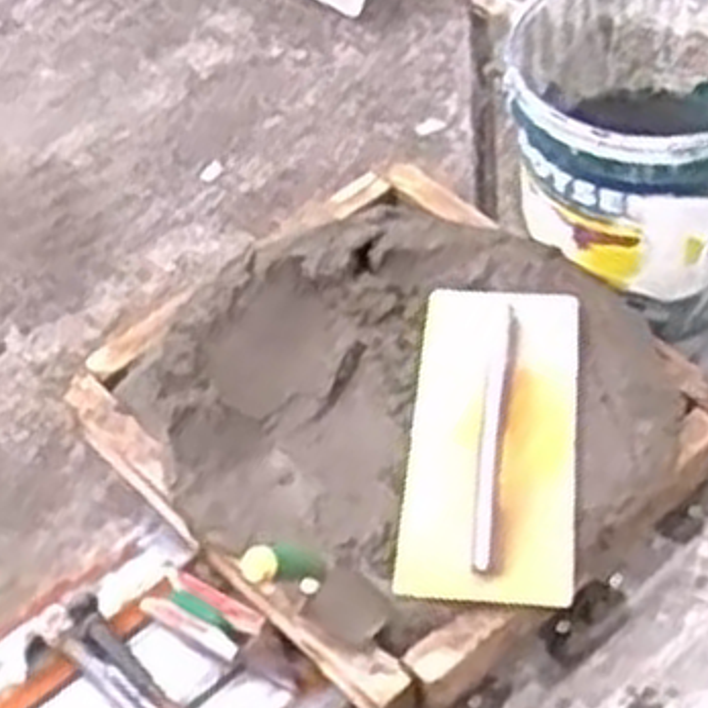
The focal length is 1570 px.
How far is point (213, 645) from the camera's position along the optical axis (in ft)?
4.97

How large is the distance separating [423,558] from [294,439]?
0.18 metres

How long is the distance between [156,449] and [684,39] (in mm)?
728

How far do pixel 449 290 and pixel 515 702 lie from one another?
40.8cm

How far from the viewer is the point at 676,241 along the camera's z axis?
160.5cm

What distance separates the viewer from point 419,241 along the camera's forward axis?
1.69m

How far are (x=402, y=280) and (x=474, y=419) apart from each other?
186 millimetres

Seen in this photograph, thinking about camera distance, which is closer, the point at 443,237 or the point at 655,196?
the point at 655,196

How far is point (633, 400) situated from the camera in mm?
1523

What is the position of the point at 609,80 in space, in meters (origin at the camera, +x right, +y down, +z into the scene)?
(0.290, -0.311, 1.774)

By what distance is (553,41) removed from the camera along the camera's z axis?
1700 mm

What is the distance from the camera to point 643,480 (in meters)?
1.51

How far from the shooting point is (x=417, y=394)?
1.55 metres

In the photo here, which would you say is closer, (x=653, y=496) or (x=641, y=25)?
(x=653, y=496)

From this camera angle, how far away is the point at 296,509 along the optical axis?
154.3cm

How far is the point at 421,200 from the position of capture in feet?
5.90

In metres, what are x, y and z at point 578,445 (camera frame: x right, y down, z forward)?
(0.211, 0.086, 1.485)

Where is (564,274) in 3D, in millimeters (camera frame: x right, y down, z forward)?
(217, -83, 1624)

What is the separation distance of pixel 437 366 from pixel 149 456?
0.30 meters

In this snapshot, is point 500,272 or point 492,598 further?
point 500,272

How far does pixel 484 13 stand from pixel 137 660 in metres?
1.16
